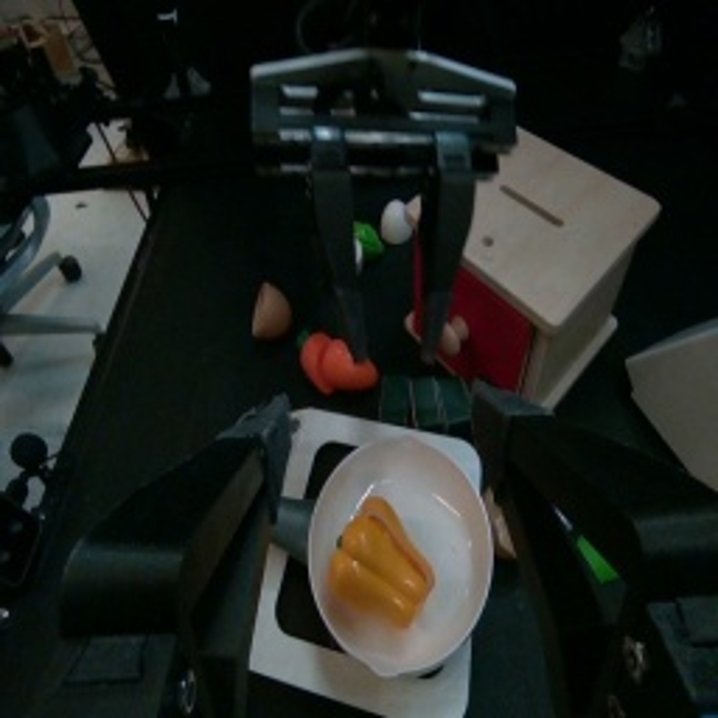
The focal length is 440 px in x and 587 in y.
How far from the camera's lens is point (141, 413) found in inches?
16.87

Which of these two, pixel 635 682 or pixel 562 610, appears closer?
pixel 635 682

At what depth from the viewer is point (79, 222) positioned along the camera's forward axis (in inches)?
73.26

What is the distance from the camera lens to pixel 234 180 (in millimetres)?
646

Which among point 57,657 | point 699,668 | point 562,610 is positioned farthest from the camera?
point 57,657

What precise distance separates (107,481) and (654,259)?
58.9cm

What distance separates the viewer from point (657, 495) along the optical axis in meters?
0.078

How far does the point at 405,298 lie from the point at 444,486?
0.214m

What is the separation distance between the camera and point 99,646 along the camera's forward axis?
0.225ft

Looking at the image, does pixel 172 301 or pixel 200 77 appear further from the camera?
pixel 200 77

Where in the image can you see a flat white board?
(318, 626)

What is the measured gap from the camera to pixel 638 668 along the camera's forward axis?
0.073 metres

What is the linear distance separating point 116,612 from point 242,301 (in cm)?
45.1

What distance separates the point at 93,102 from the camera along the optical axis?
28.95 inches

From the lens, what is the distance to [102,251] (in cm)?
174.4

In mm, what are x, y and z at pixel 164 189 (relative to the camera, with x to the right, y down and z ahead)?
(-291, -185, 646)

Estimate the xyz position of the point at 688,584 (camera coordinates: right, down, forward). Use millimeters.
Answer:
(53, 28, 71)

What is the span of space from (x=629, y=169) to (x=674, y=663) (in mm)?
657
